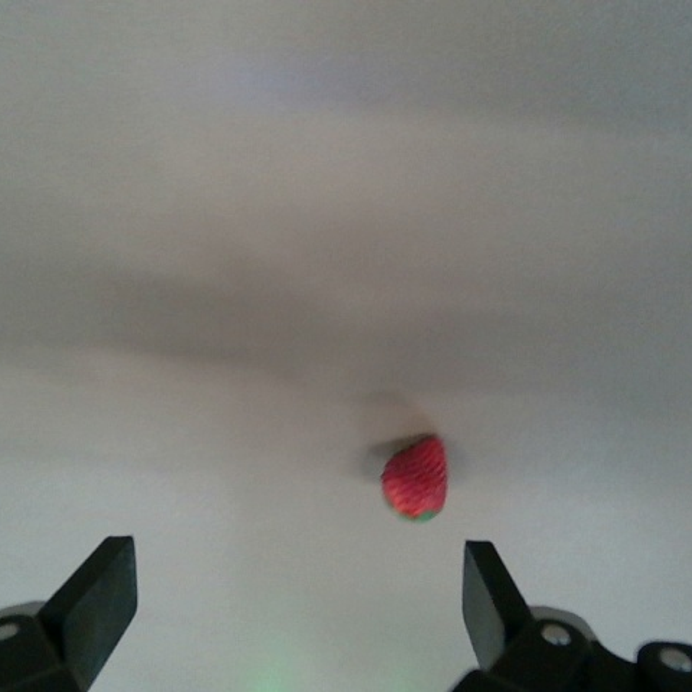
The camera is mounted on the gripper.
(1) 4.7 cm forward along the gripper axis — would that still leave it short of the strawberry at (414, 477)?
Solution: yes
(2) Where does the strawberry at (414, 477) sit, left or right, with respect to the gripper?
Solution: Right, no doubt.
